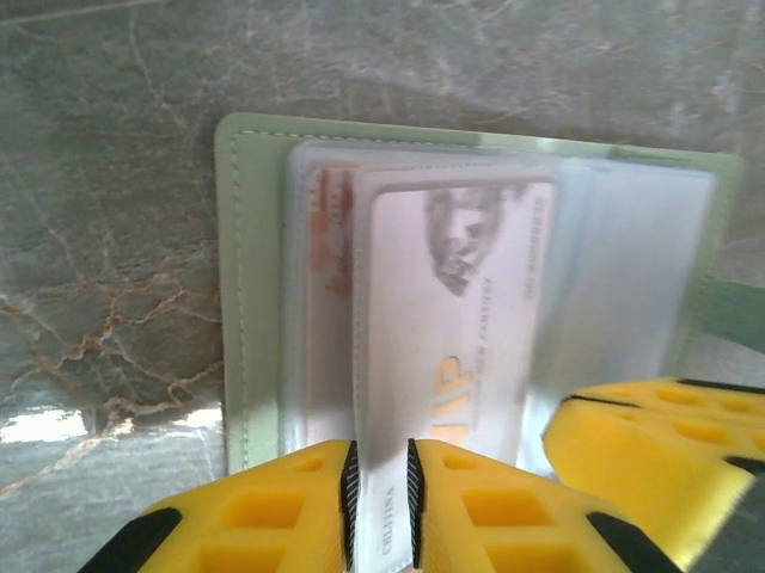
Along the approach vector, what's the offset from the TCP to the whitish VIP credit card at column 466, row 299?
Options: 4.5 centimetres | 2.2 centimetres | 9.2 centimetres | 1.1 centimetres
2.2 centimetres
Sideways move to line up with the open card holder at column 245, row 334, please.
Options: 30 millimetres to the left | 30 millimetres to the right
30 millimetres to the left
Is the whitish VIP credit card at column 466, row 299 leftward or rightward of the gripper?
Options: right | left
right
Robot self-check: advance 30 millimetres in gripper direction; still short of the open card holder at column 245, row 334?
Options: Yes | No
No
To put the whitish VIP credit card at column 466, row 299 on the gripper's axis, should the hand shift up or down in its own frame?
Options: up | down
up
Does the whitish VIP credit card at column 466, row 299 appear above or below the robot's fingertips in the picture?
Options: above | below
above
